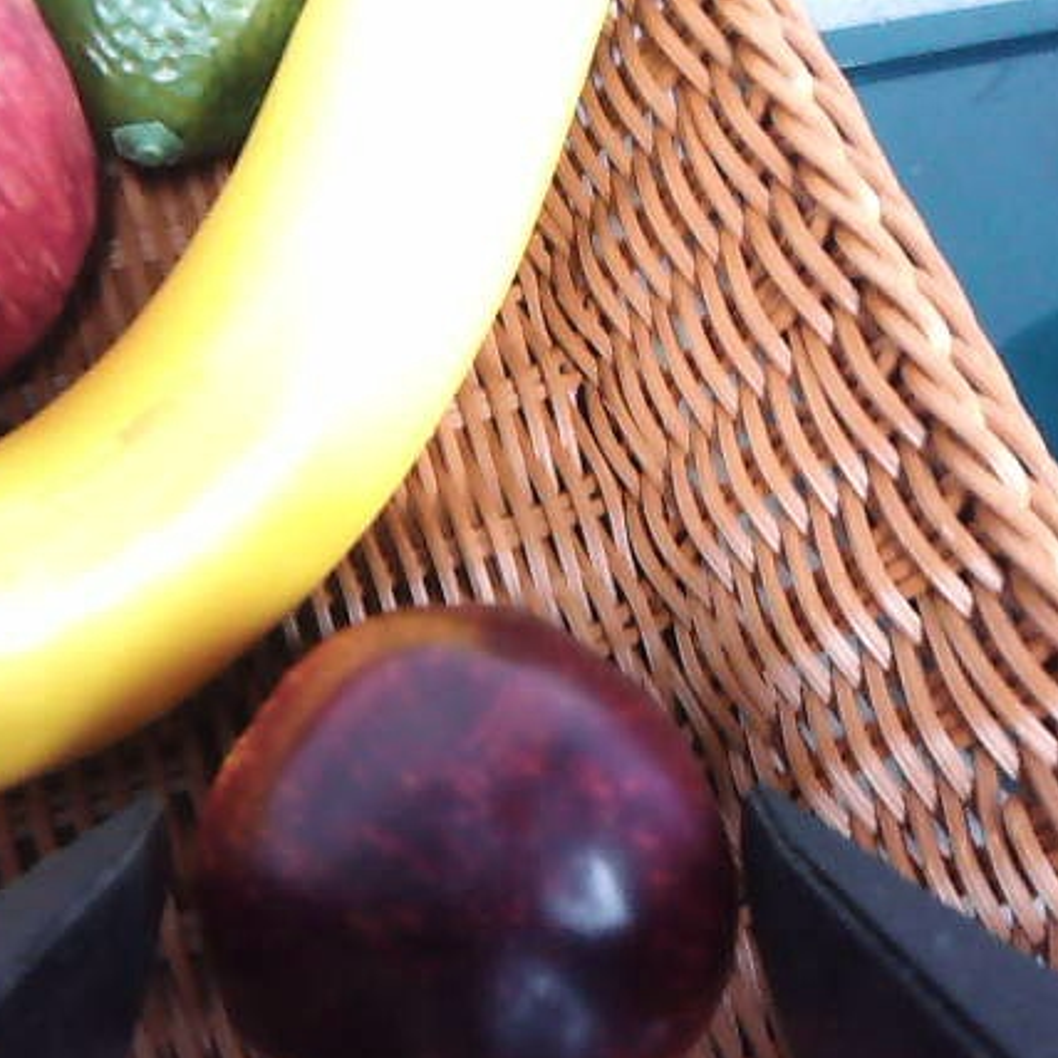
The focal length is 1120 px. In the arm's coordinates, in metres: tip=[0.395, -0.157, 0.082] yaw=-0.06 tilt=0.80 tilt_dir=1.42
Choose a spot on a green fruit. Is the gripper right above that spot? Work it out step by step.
Green fruit: at (182, 35)
Spot straight below the gripper: (468, 824)
Gap right in the picture ≈ -0.041 m
Gap up in the picture ≈ 0.108 m
Picture right, in the arm's axes = (cos(yaw), sin(yaw)) = (cos(-0.06), sin(-0.06)) = (0.998, -0.060)
Picture up, in the arm's axes = (-sin(yaw), cos(yaw)) = (0.060, 0.998)
Move = gap right × picture right + gap up × picture up = -0.041 × (0.998, -0.060) + 0.108 × (0.060, 0.998) = (-0.034, 0.110) m
Target = tip + move = (0.395, -0.157) + (-0.034, 0.110) = (0.361, -0.047) m
Distance to move = √((-0.034)² + 0.110²) = 0.115 m
Lined up (within 0.02 m)? 0.115 ≥ 0.02, so no
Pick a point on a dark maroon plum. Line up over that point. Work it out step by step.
Dark maroon plum: at (467, 875)
Spot straight below the gripper: (468, 824)
Gap right in the picture ≈ -0.003 m
Gap up in the picture ≈ -0.008 m
Picture right, in the arm's axes = (cos(yaw), sin(yaw)) = (cos(-0.06), sin(-0.06)) = (0.998, -0.060)
Picture up, in the arm's axes = (-sin(yaw), cos(yaw)) = (0.060, 0.998)
Move = gap right × picture right + gap up × picture up = -0.003 × (0.998, -0.060) + (-0.008) × (0.060, 0.998) = (-0.003, -0.008) m
Target = tip + move = (0.395, -0.157) + (-0.003, -0.008) = (0.392, -0.165) m
Distance to move = √((-0.003)² + (-0.008)²) = 0.009 m
Lined up to begin with (within 0.02 m)? 0.009 < 0.02, so yes
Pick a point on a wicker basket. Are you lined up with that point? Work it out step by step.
Wicker basket: at (838, 452)
Spot straight below the gripper: (468, 824)
Gap right in the picture ≈ 0.051 m
Gap up in the picture ≈ 0.052 m
Picture right, in the arm's axes = (cos(yaw), sin(yaw)) = (cos(-0.06), sin(-0.06)) = (0.998, -0.060)
Picture up, in the arm's axes = (-sin(yaw), cos(yaw)) = (0.060, 0.998)
Move = gap right × picture right + gap up × picture up = 0.051 × (0.998, -0.060) + 0.052 × (0.060, 0.998) = (0.054, 0.049) m
Target = tip + move = (0.395, -0.157) + (0.054, 0.049) = (0.449, -0.108) m
Distance to move = √(0.054² + 0.049²) = 0.073 m
Lined up (within 0.02 m)? 0.073 ≥ 0.02, so no
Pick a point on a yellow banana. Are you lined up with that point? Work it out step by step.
Yellow banana: at (142, 427)
Spot straight below the gripper: (468, 824)
Gap right in the picture ≈ -0.040 m
Gap up in the picture ≈ 0.046 m
Picture right, in the arm's axes = (cos(yaw), sin(yaw)) = (cos(-0.06), sin(-0.06)) = (0.998, -0.060)
Picture up, in the arm's axes = (-sin(yaw), cos(yaw)) = (0.060, 0.998)
Move = gap right × picture right + gap up × picture up = -0.040 × (0.998, -0.060) + 0.046 × (0.060, 0.998) = (-0.037, 0.048) m
Target = tip + move = (0.395, -0.157) + (-0.037, 0.048) = (0.358, -0.109) m
Distance to move = √((-0.037)² + 0.048²) = 0.061 m
Lined up (within 0.02 m)? 0.061 ≥ 0.02, so no
